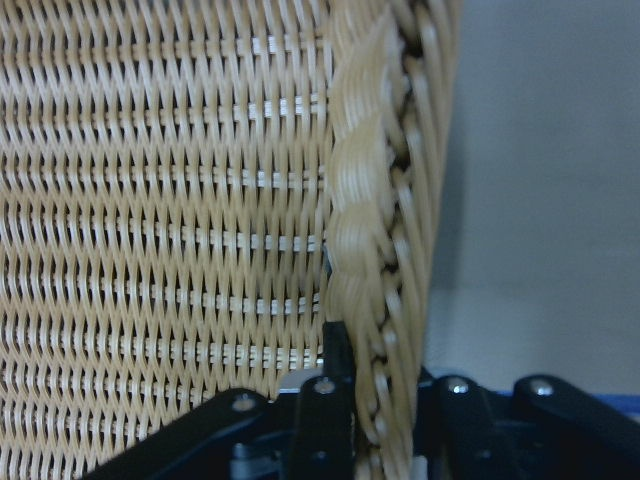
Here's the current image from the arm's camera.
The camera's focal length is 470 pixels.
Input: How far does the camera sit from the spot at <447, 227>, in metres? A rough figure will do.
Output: 0.18m.
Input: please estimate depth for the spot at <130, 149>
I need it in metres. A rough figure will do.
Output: It's 0.18m away.
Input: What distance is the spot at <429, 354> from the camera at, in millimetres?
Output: Close to 189mm.
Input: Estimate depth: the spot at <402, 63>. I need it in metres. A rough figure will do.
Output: Estimated at 0.12m.
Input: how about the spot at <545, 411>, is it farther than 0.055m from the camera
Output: yes
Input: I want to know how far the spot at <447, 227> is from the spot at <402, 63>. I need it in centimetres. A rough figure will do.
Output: Roughly 8cm.
